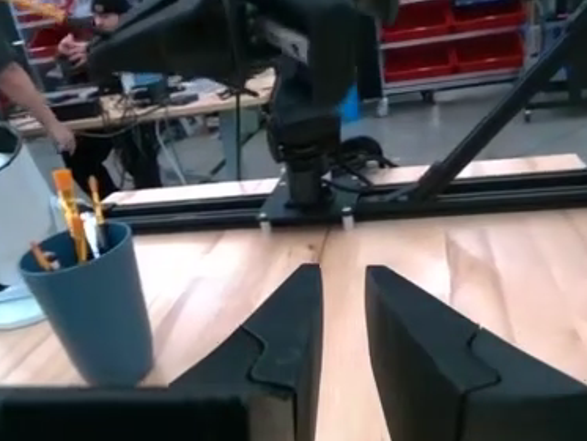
farther of the surface at (433, 57) and the dark blue cup at (90, 301):
surface at (433, 57)
farther of the surface at (447, 22) and the surface at (247, 309):
surface at (447, 22)
farther of the surface at (208, 292) and the surface at (92, 59):
surface at (208, 292)
camera range to the surface at (502, 178) (inches):
24.7
the surface at (447, 22) / the dark blue cup at (90, 301) distance (inches):
161.6
range to the surface at (581, 163) (inches):
26.9
